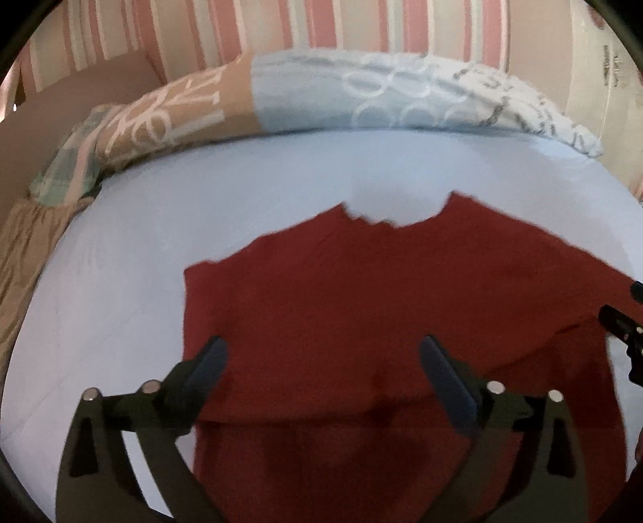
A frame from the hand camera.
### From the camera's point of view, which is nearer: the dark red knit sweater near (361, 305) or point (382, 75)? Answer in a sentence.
It's the dark red knit sweater near (361, 305).

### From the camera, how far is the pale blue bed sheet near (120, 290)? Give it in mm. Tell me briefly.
Maybe 240 mm.

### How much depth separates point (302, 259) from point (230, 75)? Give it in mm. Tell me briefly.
191 mm behind.

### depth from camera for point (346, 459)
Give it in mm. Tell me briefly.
Approximately 118 mm.

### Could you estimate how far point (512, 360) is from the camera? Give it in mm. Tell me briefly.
About 139 mm.

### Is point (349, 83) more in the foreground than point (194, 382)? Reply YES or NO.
NO

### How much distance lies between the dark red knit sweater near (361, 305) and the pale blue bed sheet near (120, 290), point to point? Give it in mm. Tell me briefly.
About 295 mm.

